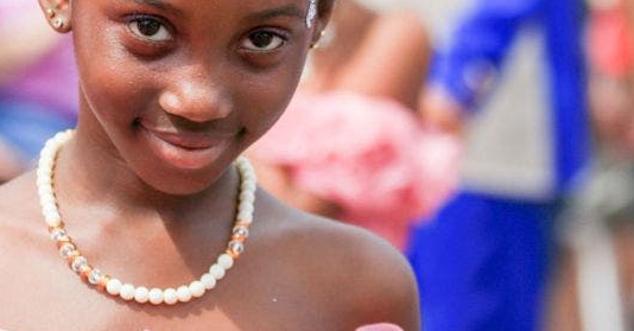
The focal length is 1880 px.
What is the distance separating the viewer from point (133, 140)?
7.31 ft

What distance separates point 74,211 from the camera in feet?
7.77

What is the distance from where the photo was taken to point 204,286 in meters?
2.34

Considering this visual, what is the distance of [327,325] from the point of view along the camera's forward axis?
2423mm

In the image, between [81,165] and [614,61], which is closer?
[81,165]

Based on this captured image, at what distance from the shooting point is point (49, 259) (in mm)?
2320

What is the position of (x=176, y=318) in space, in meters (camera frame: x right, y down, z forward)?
(-0.17, 0.19, 2.31)

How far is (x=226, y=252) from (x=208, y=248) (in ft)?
0.08

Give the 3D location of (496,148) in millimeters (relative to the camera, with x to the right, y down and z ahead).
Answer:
(475, -44, 4955)

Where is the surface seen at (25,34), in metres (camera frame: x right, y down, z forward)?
(-0.76, -0.34, 4.92)

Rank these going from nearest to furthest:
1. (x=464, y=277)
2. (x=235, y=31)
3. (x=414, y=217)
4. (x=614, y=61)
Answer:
(x=235, y=31), (x=414, y=217), (x=464, y=277), (x=614, y=61)

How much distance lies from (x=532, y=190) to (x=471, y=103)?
359 mm

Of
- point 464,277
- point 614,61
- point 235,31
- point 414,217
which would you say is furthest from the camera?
point 614,61

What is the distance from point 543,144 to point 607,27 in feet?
8.93

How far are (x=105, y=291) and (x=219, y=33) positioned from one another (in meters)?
0.37

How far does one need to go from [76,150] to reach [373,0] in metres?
1.70

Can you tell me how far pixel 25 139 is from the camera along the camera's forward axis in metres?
4.99

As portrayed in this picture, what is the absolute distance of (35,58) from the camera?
16.2 ft

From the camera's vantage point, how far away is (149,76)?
2.18 m

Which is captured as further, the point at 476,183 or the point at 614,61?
the point at 614,61

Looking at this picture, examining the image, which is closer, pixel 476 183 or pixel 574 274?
pixel 476 183

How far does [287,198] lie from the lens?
3547 millimetres

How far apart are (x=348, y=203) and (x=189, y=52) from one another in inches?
55.2
